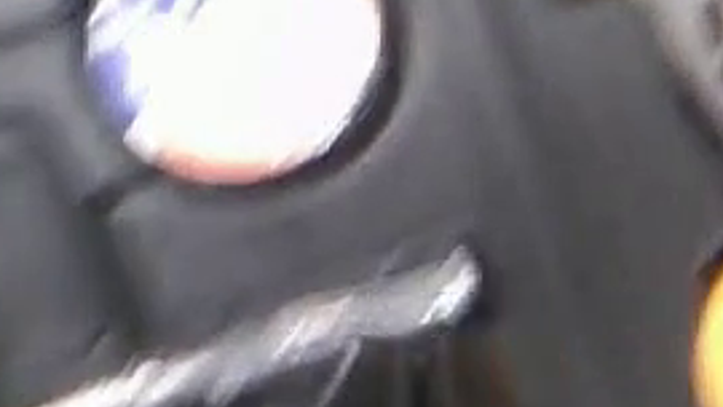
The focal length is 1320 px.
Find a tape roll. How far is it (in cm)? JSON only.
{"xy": [236, 30], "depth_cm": 24.7}
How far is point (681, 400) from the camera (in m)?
0.26
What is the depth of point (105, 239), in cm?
25.6
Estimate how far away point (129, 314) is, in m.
0.26
